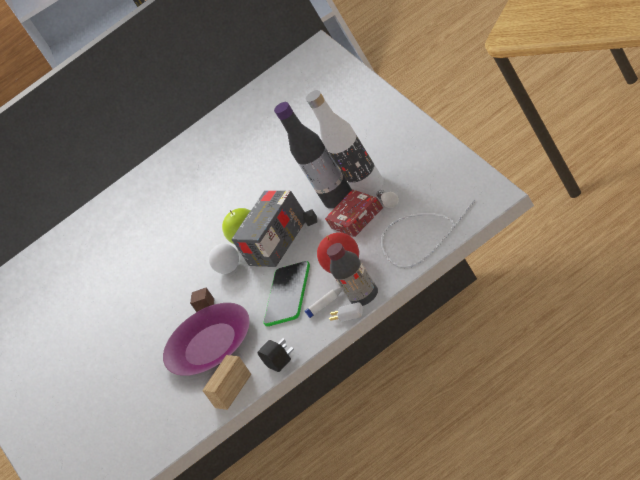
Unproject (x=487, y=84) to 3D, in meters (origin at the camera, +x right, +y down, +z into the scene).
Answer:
(0.416, -0.387, 5.797)

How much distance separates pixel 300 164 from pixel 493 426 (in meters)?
0.885

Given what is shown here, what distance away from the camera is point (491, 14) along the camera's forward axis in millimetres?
6019

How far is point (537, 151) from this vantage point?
5.497 m

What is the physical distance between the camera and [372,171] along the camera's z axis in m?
4.297

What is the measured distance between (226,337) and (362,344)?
1034 millimetres

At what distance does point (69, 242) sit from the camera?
4689 mm

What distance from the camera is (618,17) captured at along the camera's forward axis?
4904mm

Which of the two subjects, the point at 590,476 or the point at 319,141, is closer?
the point at 319,141

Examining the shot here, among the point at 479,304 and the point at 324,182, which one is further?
the point at 479,304

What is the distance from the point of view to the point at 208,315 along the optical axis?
13.971ft

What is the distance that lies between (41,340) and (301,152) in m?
0.651

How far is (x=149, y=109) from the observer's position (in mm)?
4739

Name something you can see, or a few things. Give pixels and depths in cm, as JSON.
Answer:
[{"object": "phone", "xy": [286, 293], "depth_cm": 420.2}, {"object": "bottle", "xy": [345, 147], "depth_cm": 424.7}]

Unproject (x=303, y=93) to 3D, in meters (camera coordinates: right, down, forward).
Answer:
(-0.033, -0.294, 4.682)

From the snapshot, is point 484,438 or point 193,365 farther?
point 484,438

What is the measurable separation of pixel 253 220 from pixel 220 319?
20.0 cm

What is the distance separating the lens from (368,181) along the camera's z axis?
4.297 metres
